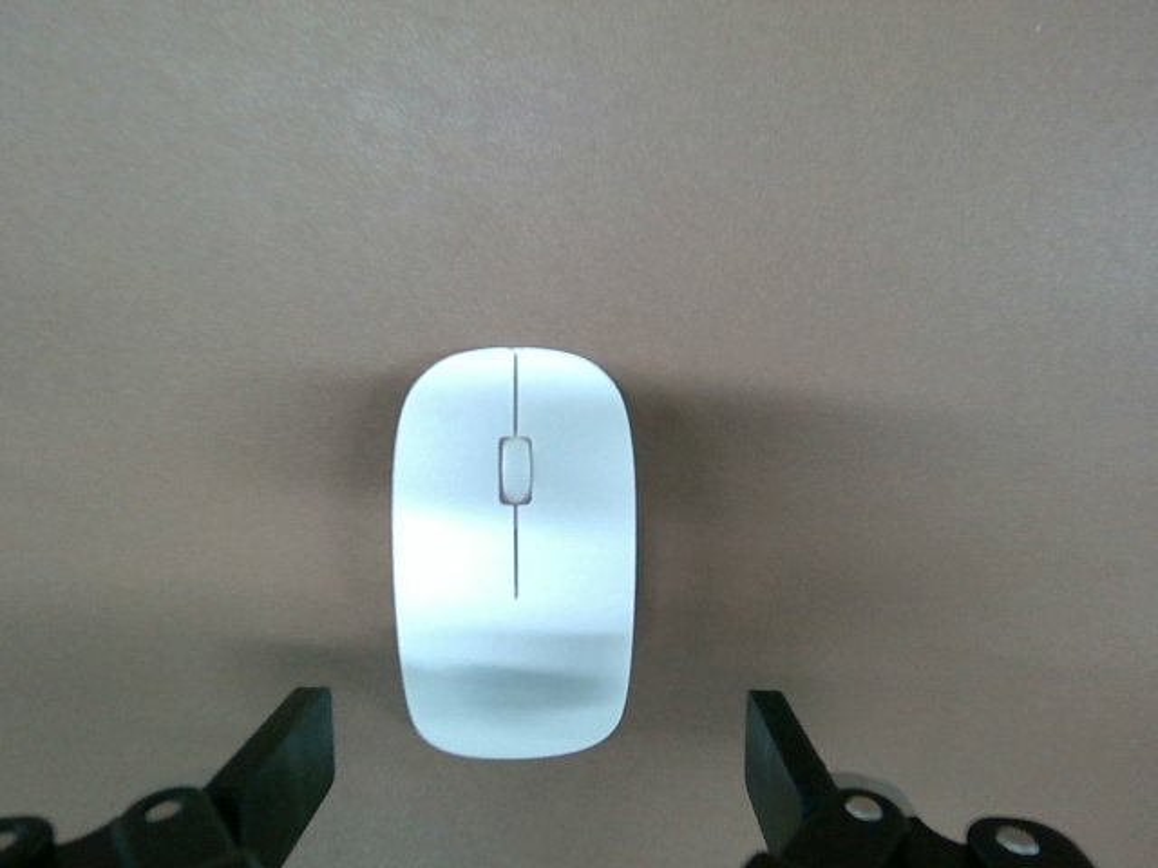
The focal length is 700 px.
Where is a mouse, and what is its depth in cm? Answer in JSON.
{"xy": [512, 487], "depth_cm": 16.6}
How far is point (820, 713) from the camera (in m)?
0.21
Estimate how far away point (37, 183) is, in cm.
15.8
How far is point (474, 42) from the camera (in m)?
0.16
